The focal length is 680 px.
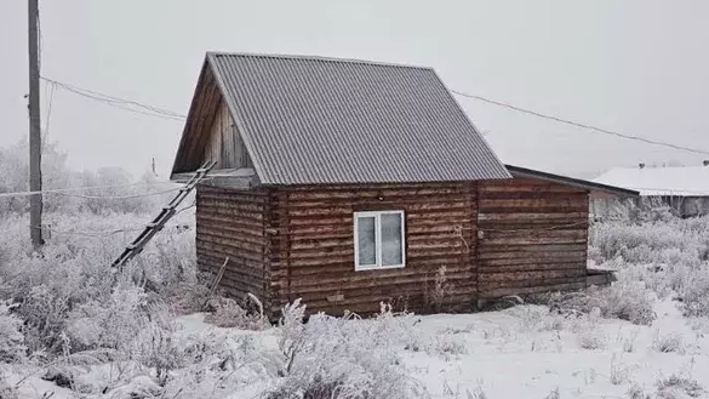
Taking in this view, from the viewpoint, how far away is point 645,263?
20.2m

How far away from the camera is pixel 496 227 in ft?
47.6

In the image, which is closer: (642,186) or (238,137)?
(238,137)

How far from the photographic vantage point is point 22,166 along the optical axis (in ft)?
150

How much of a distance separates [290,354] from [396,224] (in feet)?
20.9

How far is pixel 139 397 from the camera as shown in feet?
21.1

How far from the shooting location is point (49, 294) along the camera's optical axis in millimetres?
9589

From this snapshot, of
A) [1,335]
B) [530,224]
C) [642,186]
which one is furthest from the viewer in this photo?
[642,186]

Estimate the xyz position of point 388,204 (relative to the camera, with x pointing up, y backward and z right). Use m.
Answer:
(-0.10, -13.30, 0.66)

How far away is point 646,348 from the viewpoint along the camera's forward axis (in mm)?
10542

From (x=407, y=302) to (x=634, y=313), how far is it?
4.35m

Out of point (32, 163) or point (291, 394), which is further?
point (32, 163)

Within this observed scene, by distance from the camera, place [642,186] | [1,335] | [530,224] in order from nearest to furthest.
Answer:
[1,335] → [530,224] → [642,186]

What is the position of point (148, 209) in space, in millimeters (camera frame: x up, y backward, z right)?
(-688, -47335, -14406)

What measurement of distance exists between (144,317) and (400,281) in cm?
552

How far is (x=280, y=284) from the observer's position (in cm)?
1229

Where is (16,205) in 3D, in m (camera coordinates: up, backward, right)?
(-0.35, -37.91, -18.95)

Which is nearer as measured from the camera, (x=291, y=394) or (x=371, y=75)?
(x=291, y=394)

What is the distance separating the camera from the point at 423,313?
1350cm

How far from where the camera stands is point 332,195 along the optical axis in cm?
1273

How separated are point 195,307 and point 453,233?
550 centimetres

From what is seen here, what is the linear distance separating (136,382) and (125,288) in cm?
610

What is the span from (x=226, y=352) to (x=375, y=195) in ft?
19.6
